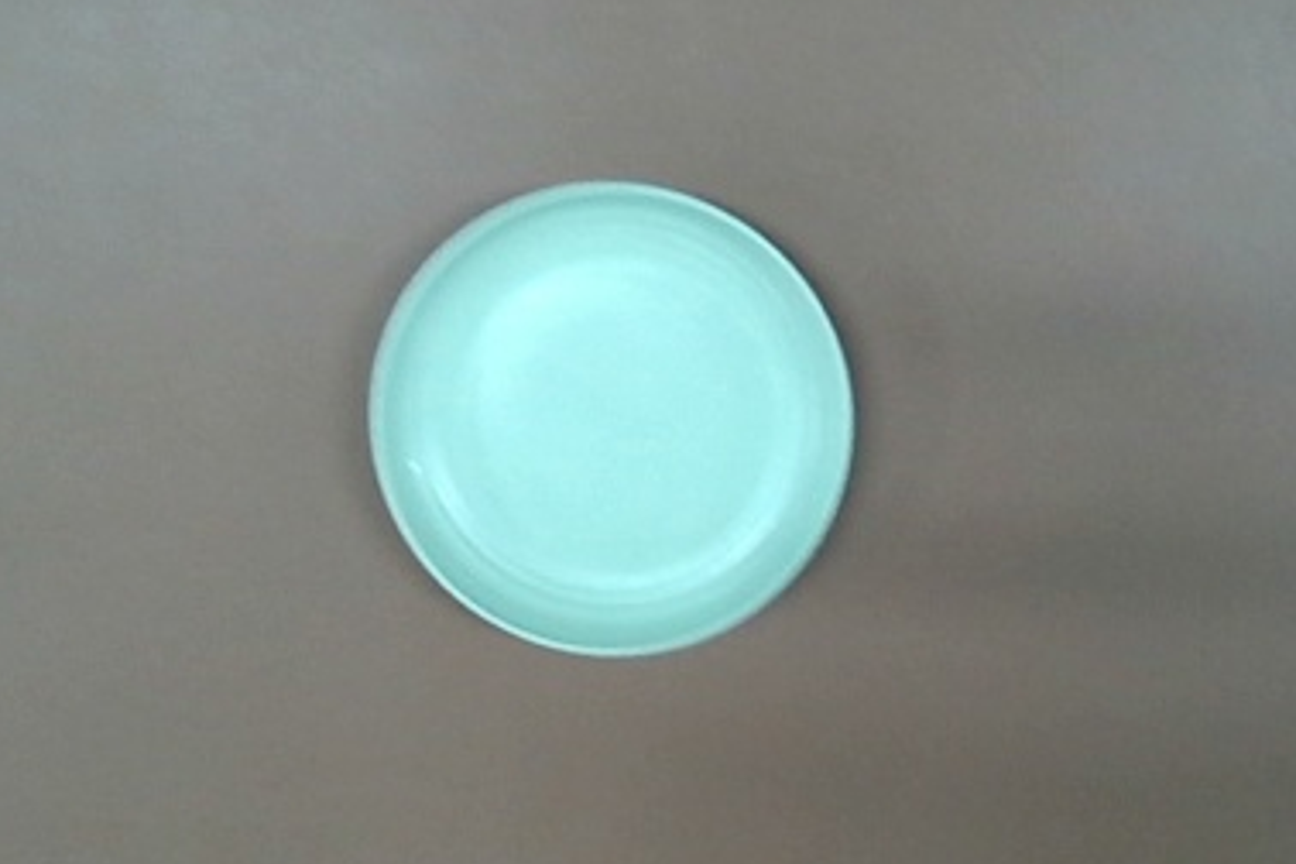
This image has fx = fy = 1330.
the mint green plate @ (612, 416) - width (inches) = 8.0
camera range to the mint green plate @ (612, 416) (inches) = 22.7
